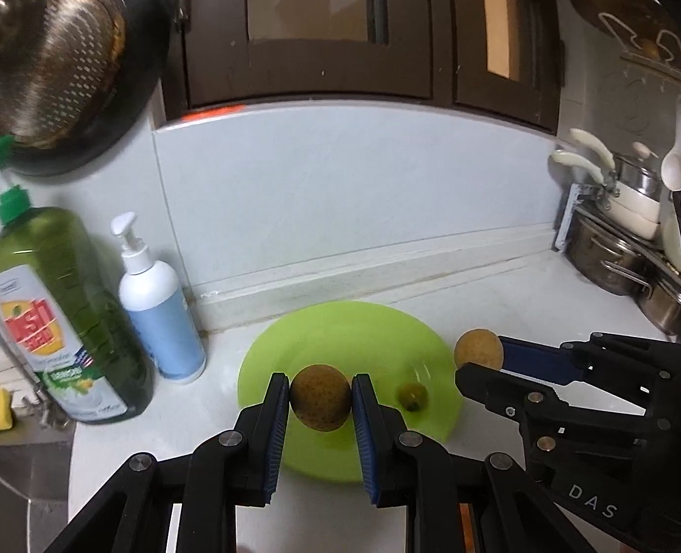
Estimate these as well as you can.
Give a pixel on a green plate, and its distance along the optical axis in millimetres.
<348, 330>, 349 mm
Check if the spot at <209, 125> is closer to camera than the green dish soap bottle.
No.
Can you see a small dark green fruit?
Yes.
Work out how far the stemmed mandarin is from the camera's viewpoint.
This photo doesn't show any stemmed mandarin.
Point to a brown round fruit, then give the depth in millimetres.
<321, 394>, 109 mm
